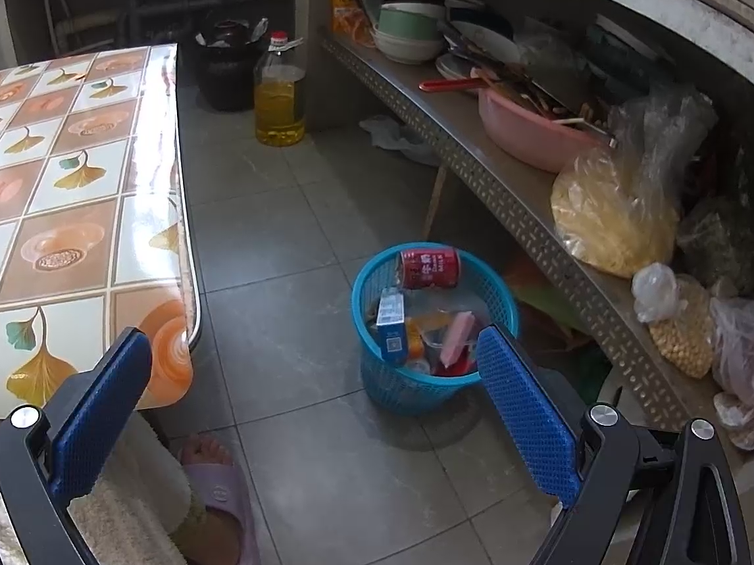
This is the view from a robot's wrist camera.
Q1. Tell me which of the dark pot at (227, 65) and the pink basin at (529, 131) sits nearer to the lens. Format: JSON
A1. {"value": "pink basin"}

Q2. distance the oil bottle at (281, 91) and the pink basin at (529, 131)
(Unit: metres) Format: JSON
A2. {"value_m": 0.790}

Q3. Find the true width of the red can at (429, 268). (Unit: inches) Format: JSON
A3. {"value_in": 2.3}

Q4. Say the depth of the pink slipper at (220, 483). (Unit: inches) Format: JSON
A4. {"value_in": 18.1}

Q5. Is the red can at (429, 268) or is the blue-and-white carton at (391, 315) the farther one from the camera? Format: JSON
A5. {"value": "red can"}

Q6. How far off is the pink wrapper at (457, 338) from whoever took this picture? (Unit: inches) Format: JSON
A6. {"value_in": 21.3}

